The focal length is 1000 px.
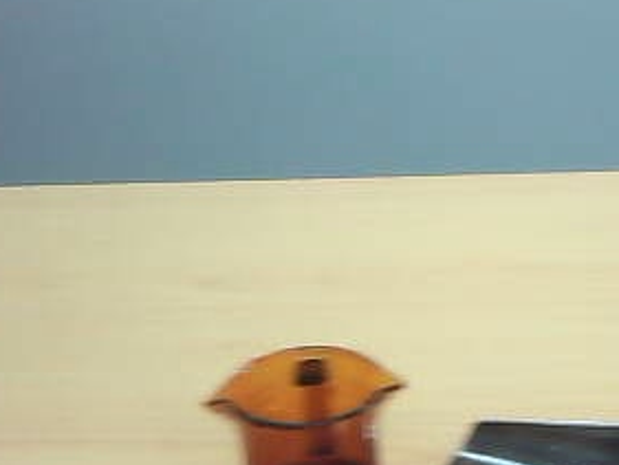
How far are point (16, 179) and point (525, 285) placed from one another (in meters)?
1.562

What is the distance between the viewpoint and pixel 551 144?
73.33 inches

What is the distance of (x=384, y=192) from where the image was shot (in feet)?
2.431

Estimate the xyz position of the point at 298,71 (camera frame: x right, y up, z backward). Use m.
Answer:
(-0.019, 0.290, -1.841)

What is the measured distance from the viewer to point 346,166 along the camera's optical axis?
1.904 metres

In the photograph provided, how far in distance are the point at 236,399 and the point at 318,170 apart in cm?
154.6

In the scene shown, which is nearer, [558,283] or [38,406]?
[38,406]

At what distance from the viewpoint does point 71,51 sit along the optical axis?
1872 millimetres

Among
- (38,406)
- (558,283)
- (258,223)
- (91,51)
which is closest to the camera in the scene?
(38,406)

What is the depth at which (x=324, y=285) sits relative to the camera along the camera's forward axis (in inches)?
23.61

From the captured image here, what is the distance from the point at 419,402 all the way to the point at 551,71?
144.3cm

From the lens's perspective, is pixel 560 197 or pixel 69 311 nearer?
pixel 69 311

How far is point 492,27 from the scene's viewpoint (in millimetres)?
1781

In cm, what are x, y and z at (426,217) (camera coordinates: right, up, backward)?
(8.0, 1.1, -69.2)

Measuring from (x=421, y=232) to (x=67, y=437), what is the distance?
28.0 cm

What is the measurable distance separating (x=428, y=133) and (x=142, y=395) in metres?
1.425

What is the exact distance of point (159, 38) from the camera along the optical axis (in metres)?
1.844

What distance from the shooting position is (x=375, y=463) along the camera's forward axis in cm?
37.3

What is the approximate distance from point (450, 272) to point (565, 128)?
1326mm

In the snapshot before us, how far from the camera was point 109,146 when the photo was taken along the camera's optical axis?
76.34 inches

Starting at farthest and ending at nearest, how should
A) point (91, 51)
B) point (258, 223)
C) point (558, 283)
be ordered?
point (91, 51) → point (258, 223) → point (558, 283)

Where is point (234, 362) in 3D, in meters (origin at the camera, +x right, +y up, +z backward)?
(-0.037, -0.066, -0.522)

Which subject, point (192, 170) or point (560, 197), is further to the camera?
point (192, 170)
